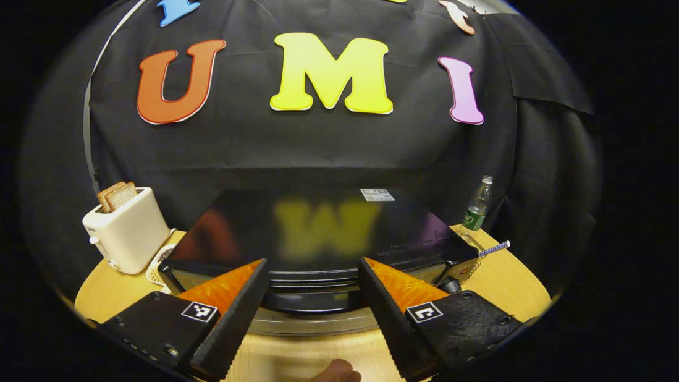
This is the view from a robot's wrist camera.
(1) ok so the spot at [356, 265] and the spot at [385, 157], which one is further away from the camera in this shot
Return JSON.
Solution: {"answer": "spot at [385, 157]"}
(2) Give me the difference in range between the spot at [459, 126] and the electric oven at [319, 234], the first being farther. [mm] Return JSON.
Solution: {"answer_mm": 334}
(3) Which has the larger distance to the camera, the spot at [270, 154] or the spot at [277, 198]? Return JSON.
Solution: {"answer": "spot at [270, 154]"}
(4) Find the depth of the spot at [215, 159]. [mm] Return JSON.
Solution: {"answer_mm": 426}
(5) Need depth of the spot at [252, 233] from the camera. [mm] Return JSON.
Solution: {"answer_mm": 180}
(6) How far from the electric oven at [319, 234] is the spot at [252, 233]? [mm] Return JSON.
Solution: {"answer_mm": 68}
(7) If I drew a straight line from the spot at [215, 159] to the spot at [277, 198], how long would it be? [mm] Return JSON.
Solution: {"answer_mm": 299}
